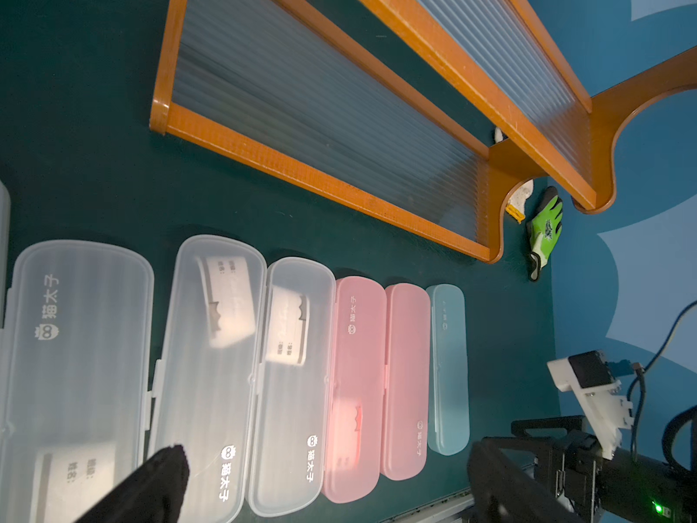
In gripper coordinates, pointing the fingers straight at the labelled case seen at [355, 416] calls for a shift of 27mm right and 176mm down.
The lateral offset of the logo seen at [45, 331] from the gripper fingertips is 177mm left.
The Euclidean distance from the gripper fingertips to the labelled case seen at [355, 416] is 234mm.
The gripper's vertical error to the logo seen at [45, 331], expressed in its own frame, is 22mm down.
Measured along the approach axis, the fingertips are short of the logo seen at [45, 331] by 85mm.
